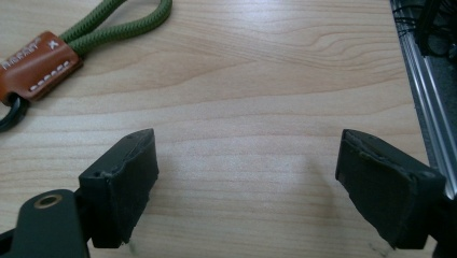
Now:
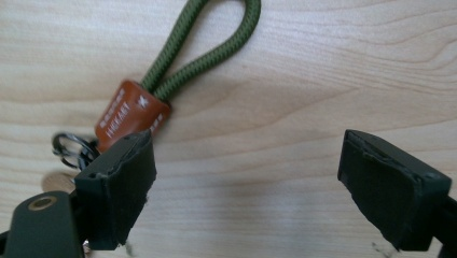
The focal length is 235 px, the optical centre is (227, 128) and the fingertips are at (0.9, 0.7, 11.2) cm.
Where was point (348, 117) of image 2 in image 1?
[250, 82]
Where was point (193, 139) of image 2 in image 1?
[96, 94]
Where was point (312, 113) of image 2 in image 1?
[215, 77]
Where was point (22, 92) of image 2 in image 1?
out of view
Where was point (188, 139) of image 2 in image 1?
[91, 94]
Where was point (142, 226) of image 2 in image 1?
out of view
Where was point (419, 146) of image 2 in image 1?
[325, 111]
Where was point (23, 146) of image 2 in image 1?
out of view
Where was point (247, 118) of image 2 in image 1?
[153, 79]
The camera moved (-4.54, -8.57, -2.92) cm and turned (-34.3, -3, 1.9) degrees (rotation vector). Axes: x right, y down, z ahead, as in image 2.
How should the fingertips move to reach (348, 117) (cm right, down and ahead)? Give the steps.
Same point in image 1: (250, 82)
Lens distortion: small
With the camera's turn undone = (250, 82) rotated by (34.3, 3, -1.9) degrees = (270, -113)
Parallax in y = -113 - 117 = -230 px
Pixels from centre = -113 - 128 = -241 px
Depth = (focal length * move down - pixels from centre * move ahead) / parallax = (235 * (-8.57) - (-241) * (-2.92)) / (-230) = (-2013.95 - 703.72) / (-230) = -2717.67 / (-230) = 11.8 cm
Right of the camera = (x - centre x) * depth / focal length = (348 - 227) * 11.8 / 235 = 6.1 cm
Down from the camera = (y - centre y) * depth / focal length = (117 - 128) * 11.8 / 235 = -0.6 cm
Offset = (right, down, depth) - fingertips = (6.1, -0.6, 11.8) - (0.9, 0.7, 11.2) = (5.2, -1.3, 0.6) cm
Between the fingers? no
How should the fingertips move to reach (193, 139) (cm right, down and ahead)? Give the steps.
Same point in image 1: (96, 94)
Lens distortion: small
With the camera's turn undone = (96, 94) rotated by (34.3, 3, -1.9) degrees = (69, -76)
Parallax in y = -76 - 139 = -215 px
Pixels from centre = -76 - 128 = -204 px
Depth = (focal length * move down - pixels from centre * move ahead) / parallax = (235 * (-8.57) - (-204) * (-2.92)) / (-215) = (-2013.95 - 595.68) / (-215) = -2609.63 / (-215) = 12.1 cm
Right of the camera = (x - centre x) * depth / focal length = (193 - 227) * 12.1 / 235 = -1.8 cm
Down from the camera = (y - centre y) * depth / focal length = (139 - 128) * 12.1 / 235 = 0.6 cm
Offset = (right, down, depth) - fingertips = (-1.8, 0.6, 12.1) - (0.9, 0.7, 11.2) = (-2.7, -0.1, 0.9) cm
Between the fingers? maybe
